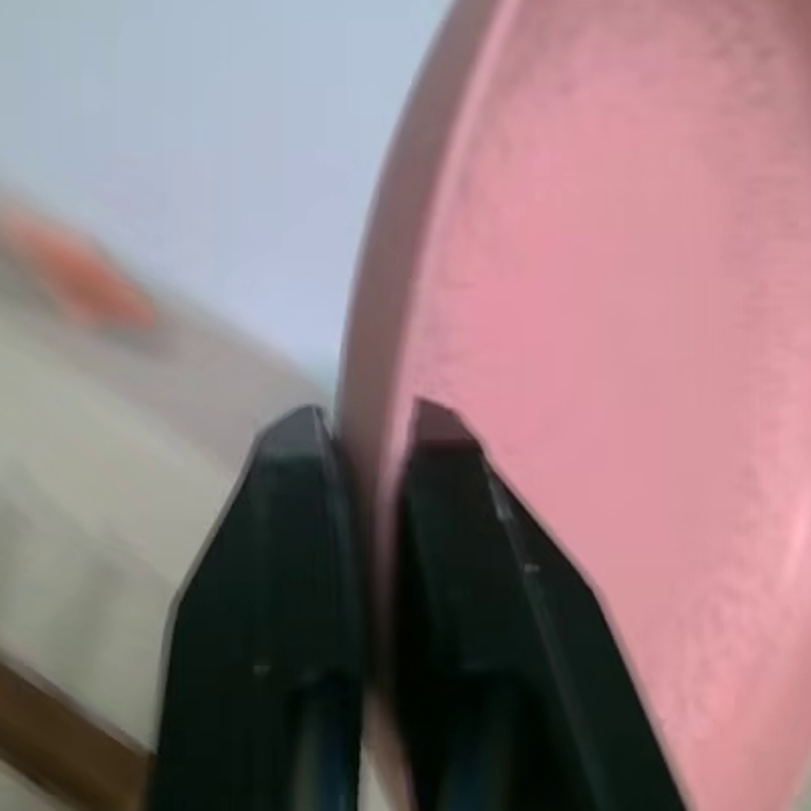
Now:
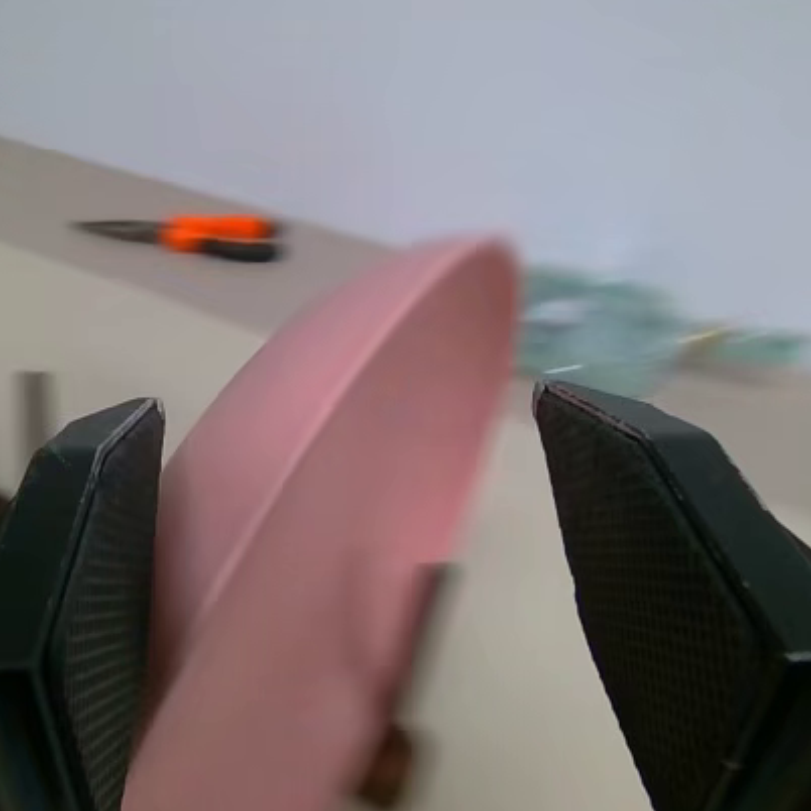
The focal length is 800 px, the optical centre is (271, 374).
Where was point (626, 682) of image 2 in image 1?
on the gripper
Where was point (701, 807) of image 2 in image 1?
on the gripper
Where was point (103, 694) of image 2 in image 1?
on the gripper
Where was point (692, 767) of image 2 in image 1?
on the gripper
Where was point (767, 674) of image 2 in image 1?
on the gripper
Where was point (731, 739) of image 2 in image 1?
on the gripper
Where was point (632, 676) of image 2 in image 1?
on the gripper
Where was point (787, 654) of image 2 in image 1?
on the gripper
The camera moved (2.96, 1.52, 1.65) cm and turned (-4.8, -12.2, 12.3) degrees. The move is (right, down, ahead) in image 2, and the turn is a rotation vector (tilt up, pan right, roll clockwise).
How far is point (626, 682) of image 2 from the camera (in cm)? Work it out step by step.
Same point in image 1: it moves with the camera, so can't triangulate
Depth ≈ 7.6 cm
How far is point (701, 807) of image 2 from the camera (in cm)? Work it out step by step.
Same point in image 1: it moves with the camera, so can't triangulate
Depth ≈ 6.5 cm
